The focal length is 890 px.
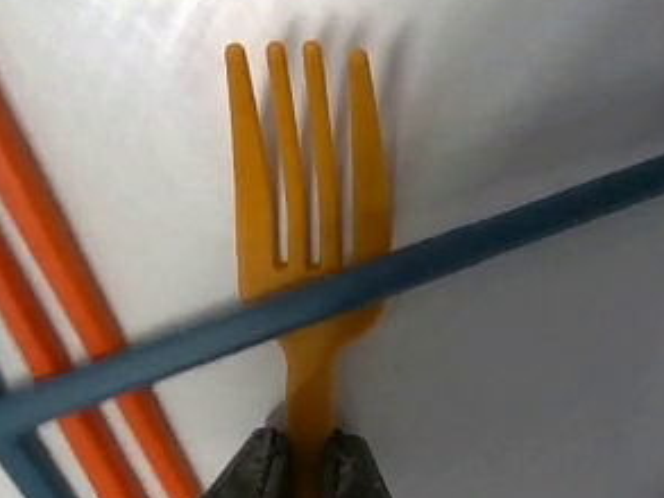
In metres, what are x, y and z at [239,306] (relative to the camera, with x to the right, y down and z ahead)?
(-0.014, 0.009, 0.138)

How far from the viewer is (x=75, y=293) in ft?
0.455

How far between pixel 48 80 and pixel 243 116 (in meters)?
0.029

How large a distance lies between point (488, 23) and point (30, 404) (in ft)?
0.308

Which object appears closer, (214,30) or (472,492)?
(214,30)

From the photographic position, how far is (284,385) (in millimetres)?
144

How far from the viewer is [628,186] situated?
12.3 cm

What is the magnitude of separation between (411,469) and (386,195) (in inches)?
1.92

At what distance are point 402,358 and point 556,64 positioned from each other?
4.9 centimetres

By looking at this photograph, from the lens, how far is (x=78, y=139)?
0.434 feet

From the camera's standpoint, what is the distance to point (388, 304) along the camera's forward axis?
0.136 m

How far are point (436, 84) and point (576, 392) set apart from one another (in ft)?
0.173

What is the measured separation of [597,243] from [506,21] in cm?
3.4

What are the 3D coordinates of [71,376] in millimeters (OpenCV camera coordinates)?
(-43, 21, 145)

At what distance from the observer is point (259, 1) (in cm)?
12.2

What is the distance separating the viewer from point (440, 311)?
0.135 m

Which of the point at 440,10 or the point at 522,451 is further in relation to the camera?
the point at 522,451

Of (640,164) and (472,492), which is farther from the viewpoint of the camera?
(472,492)

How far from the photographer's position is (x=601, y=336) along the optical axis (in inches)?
5.25

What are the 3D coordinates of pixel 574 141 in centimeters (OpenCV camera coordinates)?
(3.3, -1.4, 12.3)

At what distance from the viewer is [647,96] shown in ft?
0.393
